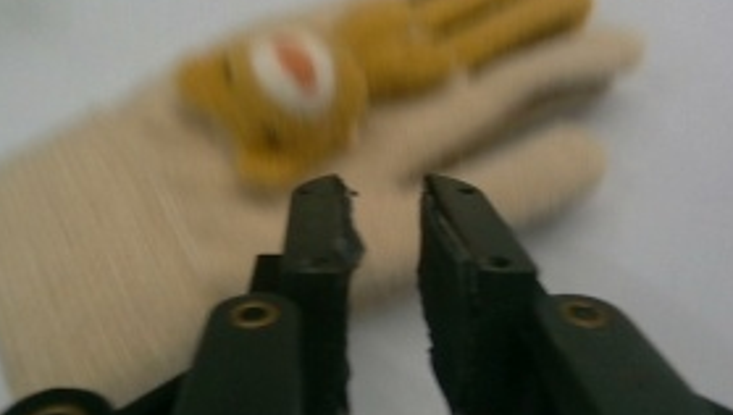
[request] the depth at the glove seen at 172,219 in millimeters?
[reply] The camera is 180 millimetres from the glove seen at 172,219.
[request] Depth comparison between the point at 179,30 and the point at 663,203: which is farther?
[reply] Looks like the point at 179,30.
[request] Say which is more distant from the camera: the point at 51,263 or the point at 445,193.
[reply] I'd go with the point at 51,263.
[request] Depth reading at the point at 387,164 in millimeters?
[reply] 174 millimetres, roughly.
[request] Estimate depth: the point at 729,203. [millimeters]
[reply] 174 millimetres, roughly.
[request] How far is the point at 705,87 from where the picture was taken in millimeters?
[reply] Close to 197 millimetres.
